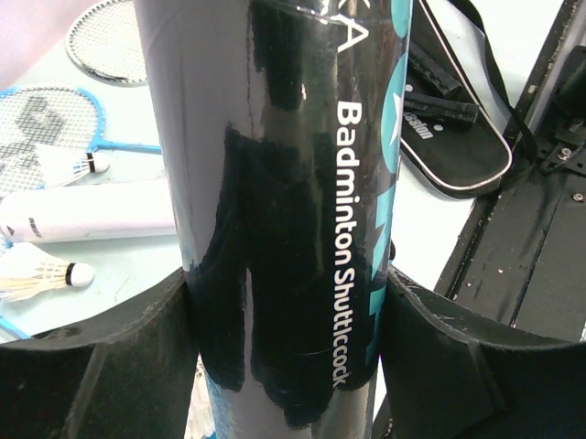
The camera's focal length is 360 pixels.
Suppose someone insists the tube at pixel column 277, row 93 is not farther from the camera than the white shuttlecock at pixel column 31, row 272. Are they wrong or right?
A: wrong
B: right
B: right
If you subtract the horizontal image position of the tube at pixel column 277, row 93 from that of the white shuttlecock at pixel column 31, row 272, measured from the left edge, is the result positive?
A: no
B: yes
A: no
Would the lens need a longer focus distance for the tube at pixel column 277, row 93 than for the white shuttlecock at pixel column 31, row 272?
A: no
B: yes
A: no
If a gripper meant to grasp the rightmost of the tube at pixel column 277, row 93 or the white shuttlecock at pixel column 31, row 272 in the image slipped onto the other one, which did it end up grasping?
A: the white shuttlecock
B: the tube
A: the white shuttlecock
